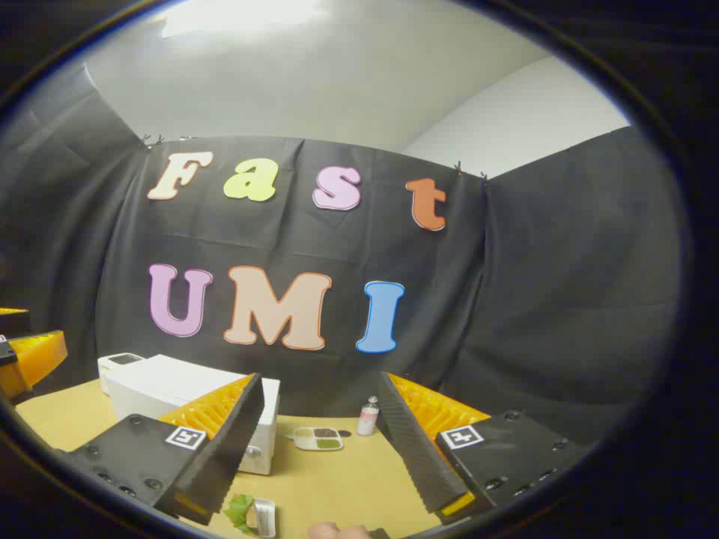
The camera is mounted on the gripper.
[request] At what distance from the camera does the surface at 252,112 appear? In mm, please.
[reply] 1563mm
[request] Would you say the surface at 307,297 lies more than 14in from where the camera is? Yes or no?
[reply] yes
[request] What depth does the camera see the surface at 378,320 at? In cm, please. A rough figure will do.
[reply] 90cm
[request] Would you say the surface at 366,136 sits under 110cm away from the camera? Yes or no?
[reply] no
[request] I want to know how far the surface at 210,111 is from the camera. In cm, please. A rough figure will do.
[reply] 138cm
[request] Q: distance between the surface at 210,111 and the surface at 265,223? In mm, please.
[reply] 1796mm
